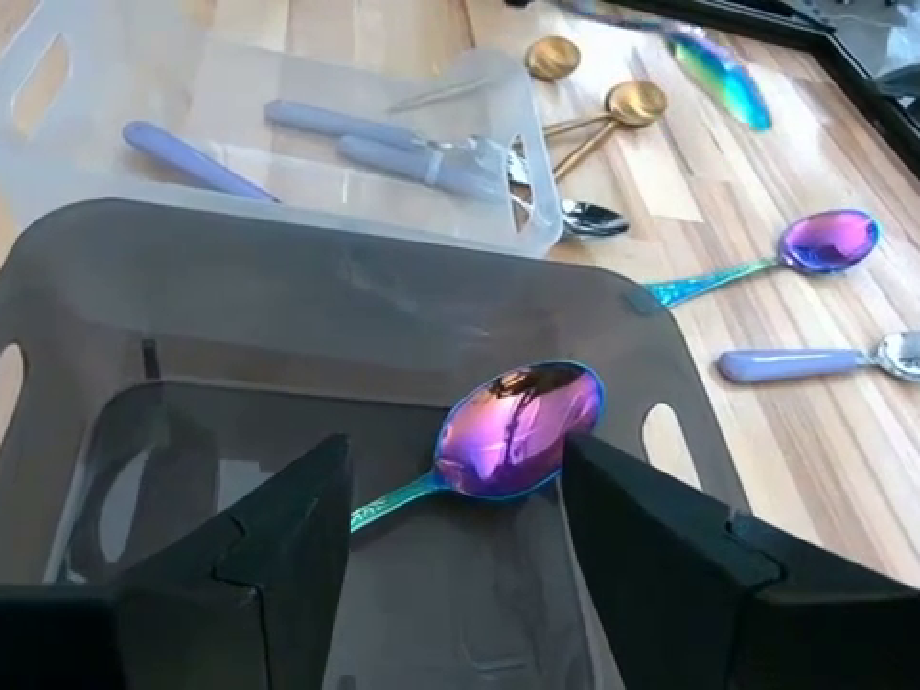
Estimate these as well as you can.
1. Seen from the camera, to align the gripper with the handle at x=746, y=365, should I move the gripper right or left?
right
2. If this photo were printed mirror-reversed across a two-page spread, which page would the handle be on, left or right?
left
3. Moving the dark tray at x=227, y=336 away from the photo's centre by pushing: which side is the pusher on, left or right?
right
